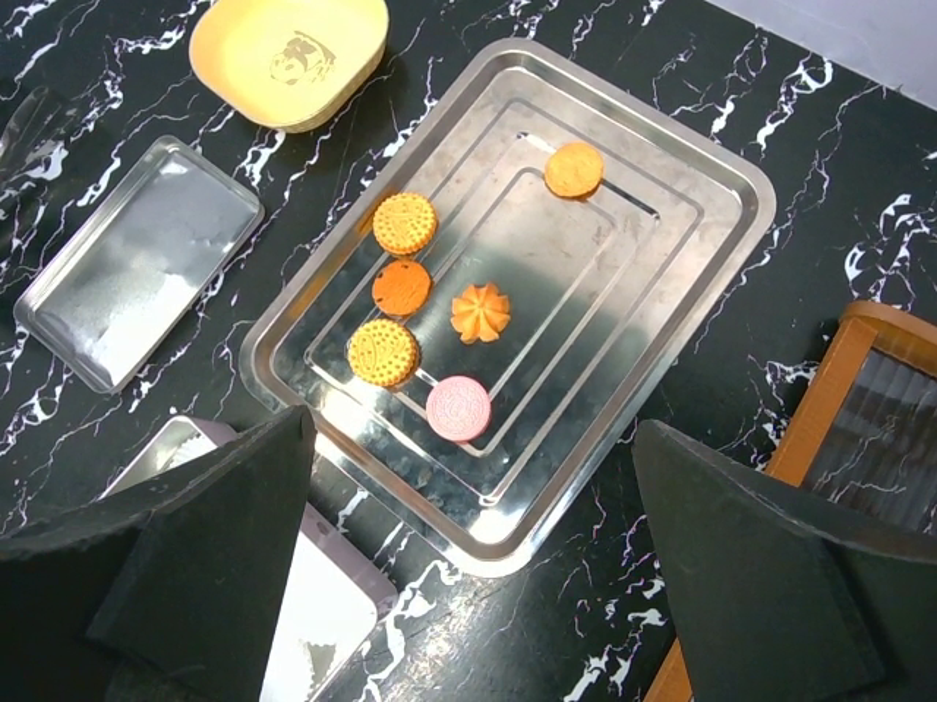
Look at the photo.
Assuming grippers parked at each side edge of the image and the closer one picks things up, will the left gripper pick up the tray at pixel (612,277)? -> no
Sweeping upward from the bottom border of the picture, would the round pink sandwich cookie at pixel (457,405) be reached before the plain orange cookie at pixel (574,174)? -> yes
